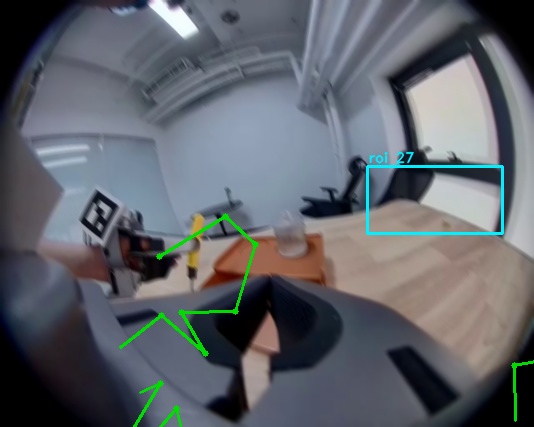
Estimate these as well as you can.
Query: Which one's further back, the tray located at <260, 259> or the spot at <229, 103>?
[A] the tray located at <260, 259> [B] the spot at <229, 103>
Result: [B]
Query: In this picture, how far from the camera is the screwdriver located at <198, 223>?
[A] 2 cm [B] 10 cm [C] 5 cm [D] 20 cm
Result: [D]
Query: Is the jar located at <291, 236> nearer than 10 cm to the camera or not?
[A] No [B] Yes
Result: [A]
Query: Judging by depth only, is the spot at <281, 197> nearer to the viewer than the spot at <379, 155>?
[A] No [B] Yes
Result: [A]
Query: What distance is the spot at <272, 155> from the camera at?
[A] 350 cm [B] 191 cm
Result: [B]
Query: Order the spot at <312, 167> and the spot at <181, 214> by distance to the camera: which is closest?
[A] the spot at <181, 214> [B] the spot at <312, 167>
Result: [B]
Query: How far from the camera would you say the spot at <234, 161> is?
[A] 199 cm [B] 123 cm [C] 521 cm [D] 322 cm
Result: [A]
